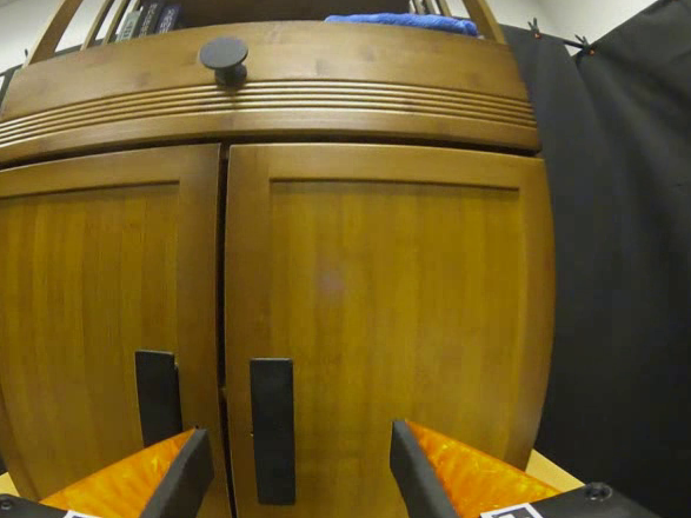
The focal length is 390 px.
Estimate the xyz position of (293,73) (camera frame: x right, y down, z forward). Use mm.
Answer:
(-42, -194, 305)

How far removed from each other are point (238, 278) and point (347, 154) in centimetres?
14.6

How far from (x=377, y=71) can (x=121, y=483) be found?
378 mm

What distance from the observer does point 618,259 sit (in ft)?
2.46

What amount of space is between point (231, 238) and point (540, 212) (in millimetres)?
275

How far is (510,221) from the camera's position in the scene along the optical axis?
311mm

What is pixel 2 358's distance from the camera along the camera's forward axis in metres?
0.25

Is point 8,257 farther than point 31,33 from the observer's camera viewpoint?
No

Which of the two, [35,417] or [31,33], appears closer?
[35,417]

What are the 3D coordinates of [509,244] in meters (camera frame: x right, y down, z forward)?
(0.145, -0.015, 0.310)

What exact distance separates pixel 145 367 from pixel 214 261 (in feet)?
0.38

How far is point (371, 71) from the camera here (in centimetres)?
31.3

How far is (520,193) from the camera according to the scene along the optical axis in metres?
0.31

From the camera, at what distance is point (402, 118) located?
30.9cm

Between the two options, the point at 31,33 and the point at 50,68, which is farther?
the point at 31,33

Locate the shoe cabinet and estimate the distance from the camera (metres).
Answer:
(256, 357), 0.284 metres

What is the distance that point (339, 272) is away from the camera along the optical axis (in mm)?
297

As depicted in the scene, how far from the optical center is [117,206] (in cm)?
27.8
